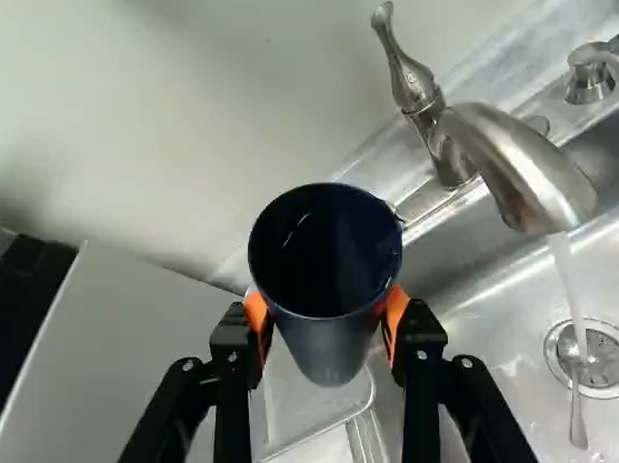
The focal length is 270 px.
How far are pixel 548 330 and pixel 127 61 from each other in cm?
71.6

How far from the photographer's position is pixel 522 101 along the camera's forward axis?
400 millimetres

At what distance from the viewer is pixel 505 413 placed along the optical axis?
9.1 centimetres

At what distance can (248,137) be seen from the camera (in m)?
0.422

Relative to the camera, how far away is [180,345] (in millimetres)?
420

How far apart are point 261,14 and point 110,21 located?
16.6 centimetres

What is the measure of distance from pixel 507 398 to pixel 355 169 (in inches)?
17.80

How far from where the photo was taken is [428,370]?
0.112 metres

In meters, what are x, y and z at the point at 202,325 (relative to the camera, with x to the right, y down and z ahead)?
(-0.187, 0.166, 0.472)

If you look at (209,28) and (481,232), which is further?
(481,232)

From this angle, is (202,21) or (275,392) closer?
(202,21)

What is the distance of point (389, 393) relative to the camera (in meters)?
0.362

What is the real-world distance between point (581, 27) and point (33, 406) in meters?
0.822

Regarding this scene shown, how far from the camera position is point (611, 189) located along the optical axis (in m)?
0.386

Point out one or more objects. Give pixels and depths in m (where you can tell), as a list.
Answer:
- metal faucet (519, 170): 0.161 m
- sink (517, 370): 0.406 m
- dark blue cup (330, 346)

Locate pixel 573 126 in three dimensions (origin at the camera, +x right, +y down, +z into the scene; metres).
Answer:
(0.349, -0.140, 0.330)

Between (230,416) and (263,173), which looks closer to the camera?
(230,416)

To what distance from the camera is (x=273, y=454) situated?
0.378 m
